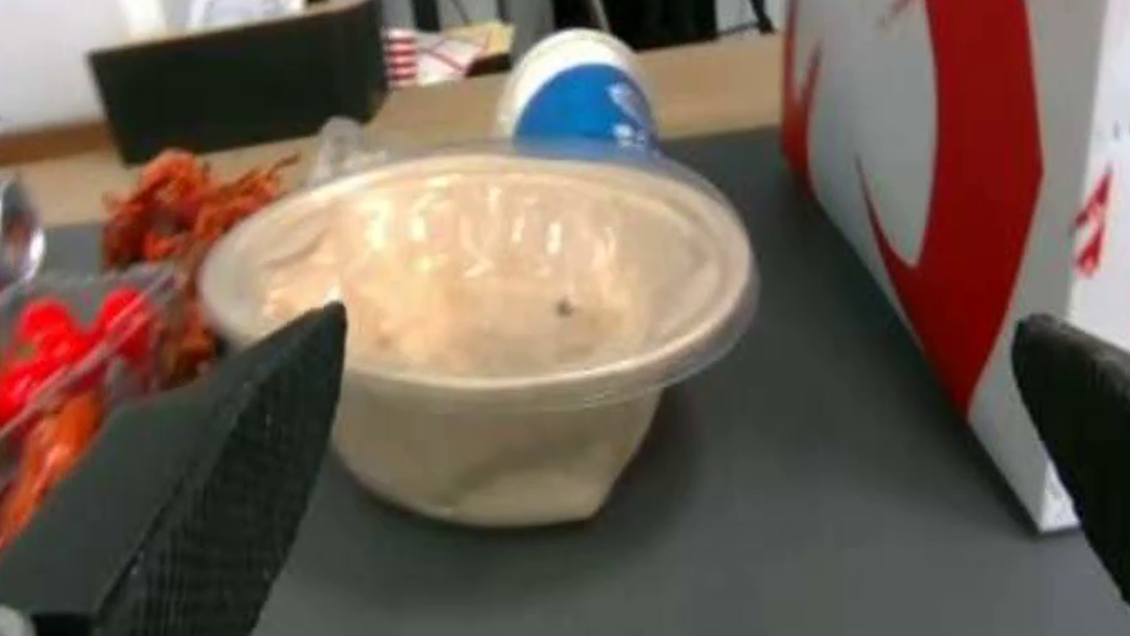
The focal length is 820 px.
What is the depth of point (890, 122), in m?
0.306
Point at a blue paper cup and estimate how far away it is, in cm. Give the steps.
Position in the image: (575, 94)
Edge pixels: (505, 88), (644, 94)
Apparent size = sqrt((644 - 505)^2 + (94 - 88)^2) = 139 px
Real size ≈ 7.3 cm
Depth = focal length * real size / apparent size = 820 * 7.3 / 139 = 43.1 cm
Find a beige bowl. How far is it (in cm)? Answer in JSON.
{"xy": [488, 312], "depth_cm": 34.5}
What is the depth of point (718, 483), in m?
0.287
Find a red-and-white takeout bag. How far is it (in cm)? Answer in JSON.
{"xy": [1074, 29], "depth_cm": 20.6}
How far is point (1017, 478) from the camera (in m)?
0.252
